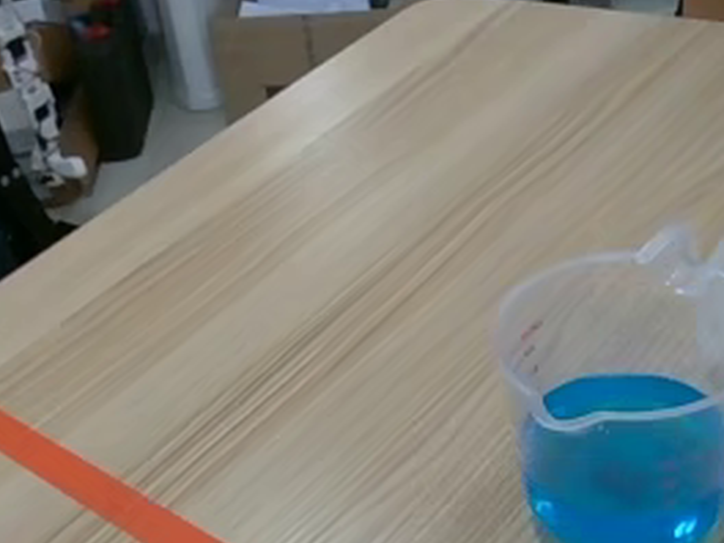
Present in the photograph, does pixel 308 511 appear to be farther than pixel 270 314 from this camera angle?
No

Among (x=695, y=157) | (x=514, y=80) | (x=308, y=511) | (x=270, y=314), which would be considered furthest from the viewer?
(x=514, y=80)

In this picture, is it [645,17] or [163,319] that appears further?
[645,17]

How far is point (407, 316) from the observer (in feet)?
1.80

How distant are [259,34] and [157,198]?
1.76m

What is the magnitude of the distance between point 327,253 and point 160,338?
108 millimetres

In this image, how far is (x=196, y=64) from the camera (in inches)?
100.99

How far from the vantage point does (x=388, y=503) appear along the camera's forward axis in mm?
444

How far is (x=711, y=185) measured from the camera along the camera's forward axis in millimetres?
611

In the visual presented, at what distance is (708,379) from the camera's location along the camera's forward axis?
419 millimetres

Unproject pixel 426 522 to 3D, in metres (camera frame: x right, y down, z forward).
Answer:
(0.026, 0.102, 0.433)

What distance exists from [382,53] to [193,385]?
382 mm

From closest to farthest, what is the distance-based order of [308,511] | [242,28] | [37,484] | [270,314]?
[308,511], [37,484], [270,314], [242,28]

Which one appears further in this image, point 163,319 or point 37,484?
point 163,319

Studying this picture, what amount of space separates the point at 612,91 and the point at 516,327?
354 mm

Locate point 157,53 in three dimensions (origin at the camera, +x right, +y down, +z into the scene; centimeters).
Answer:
(-51.1, -53.7, 271.1)

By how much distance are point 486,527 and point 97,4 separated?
227.4 centimetres

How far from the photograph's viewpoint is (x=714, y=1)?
3.813 feet

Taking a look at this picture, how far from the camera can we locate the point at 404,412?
1.607ft

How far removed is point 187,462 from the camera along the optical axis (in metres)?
0.48

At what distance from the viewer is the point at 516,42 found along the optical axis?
802 mm

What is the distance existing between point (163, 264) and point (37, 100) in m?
1.59

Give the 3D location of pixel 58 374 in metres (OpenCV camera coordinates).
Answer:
(-0.158, 0.054, 0.549)
